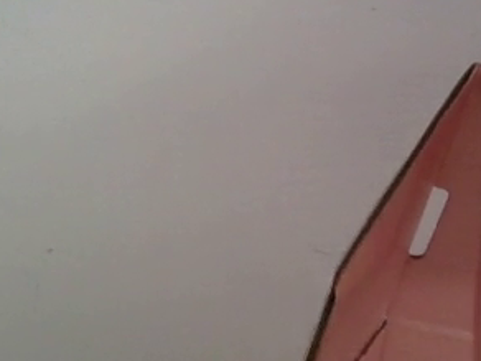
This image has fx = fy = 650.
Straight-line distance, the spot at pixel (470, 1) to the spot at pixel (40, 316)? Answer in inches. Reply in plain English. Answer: Measured in 3D, the distance from the spot at pixel (470, 1) to the spot at pixel (40, 316) is 7.6 inches.
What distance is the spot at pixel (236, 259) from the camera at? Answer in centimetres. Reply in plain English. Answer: Measured from the camera, the spot at pixel (236, 259) is 22.1 centimetres away.
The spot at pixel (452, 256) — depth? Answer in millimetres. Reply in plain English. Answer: The spot at pixel (452, 256) has a depth from the camera of 198 millimetres.
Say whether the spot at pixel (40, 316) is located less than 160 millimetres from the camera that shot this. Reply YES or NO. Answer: NO
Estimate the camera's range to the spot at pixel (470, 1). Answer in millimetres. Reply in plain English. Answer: The spot at pixel (470, 1) lies at roughly 241 millimetres from the camera.
